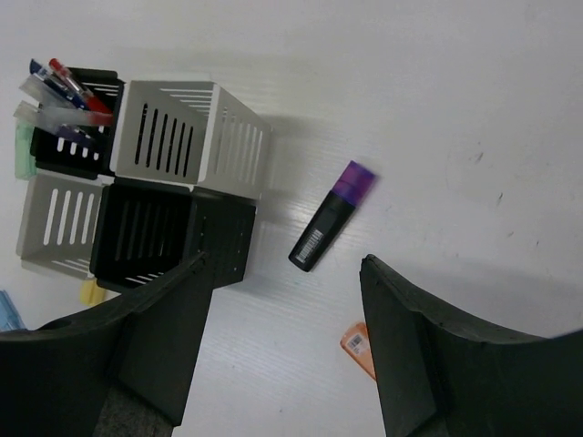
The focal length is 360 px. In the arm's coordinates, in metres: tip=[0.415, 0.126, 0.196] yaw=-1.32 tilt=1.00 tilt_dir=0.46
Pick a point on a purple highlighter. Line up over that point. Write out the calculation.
Purple highlighter: at (330, 217)
Spot straight below the gripper: (357, 256)
Offset right in the picture ≈ -0.020 m
Offset up in the picture ≈ 0.033 m
Picture right, in the arm's axes = (cos(yaw), sin(yaw)) = (cos(-1.32), sin(-1.32)) = (0.248, -0.969)
Picture up, in the arm's axes = (-sin(yaw), cos(yaw)) = (0.969, 0.248)
Move = offset right * picture right + offset up * picture up = -0.020 * (0.248, -0.969) + 0.033 * (0.969, 0.248) = (0.027, 0.028) m
New position = tip + move = (0.415, 0.126) + (0.027, 0.028) = (0.442, 0.154) m
Length of the move = sqrt(0.027^2 + 0.028^2) = 0.039 m
Already lined up (within 0.02 m)? 0.039 >= 0.02, so no
